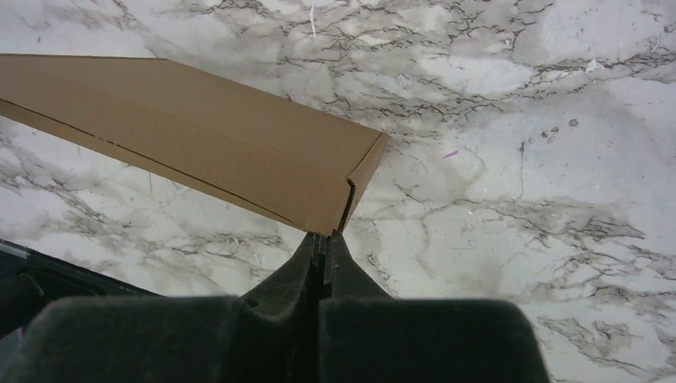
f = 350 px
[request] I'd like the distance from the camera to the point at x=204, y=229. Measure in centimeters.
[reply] 34.0 cm
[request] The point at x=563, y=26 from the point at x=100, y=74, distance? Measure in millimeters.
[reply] 282 mm
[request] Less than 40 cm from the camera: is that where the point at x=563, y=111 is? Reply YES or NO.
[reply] YES
